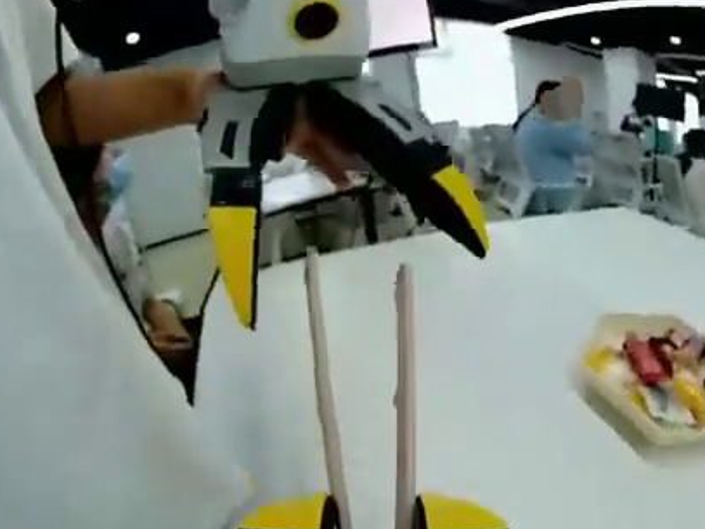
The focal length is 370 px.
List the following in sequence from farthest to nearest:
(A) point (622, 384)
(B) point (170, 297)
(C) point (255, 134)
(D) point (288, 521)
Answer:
(B) point (170, 297) > (A) point (622, 384) > (C) point (255, 134) > (D) point (288, 521)

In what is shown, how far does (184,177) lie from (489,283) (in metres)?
4.376

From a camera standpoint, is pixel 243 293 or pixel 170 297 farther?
pixel 170 297

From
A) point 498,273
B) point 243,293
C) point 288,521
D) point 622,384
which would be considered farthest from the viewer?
point 498,273

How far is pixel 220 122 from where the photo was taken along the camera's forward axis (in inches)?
6.49

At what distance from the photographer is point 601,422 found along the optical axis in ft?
0.821

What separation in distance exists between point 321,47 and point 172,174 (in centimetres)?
457.3

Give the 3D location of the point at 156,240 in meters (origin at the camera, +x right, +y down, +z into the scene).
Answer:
(-2.499, -0.394, 4.239)

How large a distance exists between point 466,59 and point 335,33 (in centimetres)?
551.6

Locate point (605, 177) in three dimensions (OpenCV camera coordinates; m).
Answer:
(1.728, -0.685, 2.079)

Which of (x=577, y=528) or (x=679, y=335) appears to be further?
(x=679, y=335)

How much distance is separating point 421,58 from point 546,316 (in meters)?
5.058

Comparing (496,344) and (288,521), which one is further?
(496,344)

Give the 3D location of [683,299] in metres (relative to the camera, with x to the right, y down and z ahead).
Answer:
(0.531, 0.028, 0.413)

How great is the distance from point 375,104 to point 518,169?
6.188ft

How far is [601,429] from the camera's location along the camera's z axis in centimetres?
24.3

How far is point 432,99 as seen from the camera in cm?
468.2

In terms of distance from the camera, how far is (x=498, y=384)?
1.062 feet

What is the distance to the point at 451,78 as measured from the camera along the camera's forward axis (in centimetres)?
462.5

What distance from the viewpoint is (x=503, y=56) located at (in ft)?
15.128

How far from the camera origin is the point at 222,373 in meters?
0.400

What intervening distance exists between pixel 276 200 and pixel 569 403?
0.730m

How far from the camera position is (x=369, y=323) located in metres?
0.463
